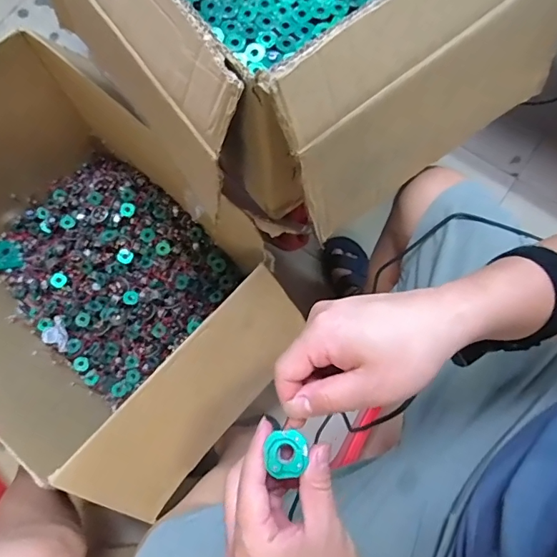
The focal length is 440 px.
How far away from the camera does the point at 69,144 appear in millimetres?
1097

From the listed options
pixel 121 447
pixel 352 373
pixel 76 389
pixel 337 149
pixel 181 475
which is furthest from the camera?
pixel 76 389

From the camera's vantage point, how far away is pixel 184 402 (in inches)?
27.62

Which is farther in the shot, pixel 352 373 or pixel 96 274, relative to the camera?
pixel 96 274

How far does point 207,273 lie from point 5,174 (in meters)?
0.523

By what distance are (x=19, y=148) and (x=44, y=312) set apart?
0.385 metres

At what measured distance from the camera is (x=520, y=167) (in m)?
1.288

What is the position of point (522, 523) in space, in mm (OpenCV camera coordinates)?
(194, 195, 356)

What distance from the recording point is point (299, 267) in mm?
1127

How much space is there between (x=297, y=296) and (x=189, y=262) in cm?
28.7

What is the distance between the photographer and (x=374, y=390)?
27.6 centimetres

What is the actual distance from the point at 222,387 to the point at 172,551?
0.250 m

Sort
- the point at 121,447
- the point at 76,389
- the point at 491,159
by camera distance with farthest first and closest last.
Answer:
the point at 491,159
the point at 76,389
the point at 121,447

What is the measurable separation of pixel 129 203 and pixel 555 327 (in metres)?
0.934

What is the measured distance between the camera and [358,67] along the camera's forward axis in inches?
16.37

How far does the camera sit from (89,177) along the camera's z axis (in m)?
1.132

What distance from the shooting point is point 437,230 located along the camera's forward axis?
607 mm

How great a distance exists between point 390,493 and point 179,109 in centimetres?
47.0

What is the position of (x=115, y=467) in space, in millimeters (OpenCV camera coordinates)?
(-240, 278, 663)

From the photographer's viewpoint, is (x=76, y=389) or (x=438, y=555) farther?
(x=76, y=389)

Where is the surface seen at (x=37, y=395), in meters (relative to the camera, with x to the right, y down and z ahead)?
(-0.445, 0.215, 0.828)

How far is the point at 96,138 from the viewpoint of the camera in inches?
44.65

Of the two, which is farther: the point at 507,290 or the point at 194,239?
the point at 194,239
